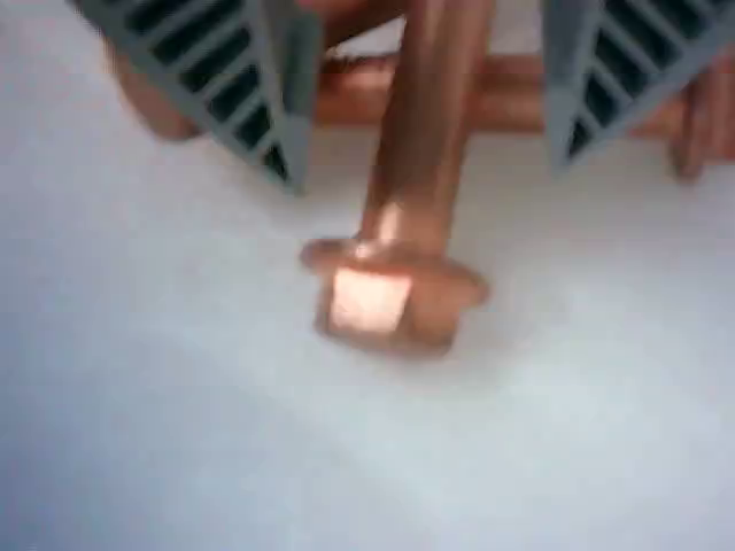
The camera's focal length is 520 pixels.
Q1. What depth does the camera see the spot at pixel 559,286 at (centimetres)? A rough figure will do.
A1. Estimated at 15 centimetres.

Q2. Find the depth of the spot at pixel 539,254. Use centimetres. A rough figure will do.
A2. Approximately 15 centimetres.

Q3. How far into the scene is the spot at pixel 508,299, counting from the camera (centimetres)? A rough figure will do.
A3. It's 15 centimetres away.

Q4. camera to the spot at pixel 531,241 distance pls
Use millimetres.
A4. 145 millimetres, roughly.

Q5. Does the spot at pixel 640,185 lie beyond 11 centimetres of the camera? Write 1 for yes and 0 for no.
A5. 1

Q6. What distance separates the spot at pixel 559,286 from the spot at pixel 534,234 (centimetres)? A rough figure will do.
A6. 2 centimetres

